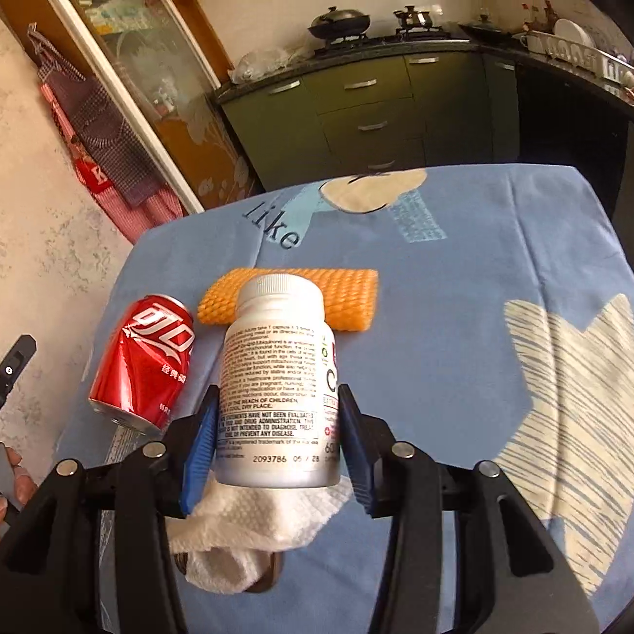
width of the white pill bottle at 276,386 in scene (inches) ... 1.7
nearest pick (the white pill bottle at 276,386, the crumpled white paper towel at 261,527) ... white pill bottle
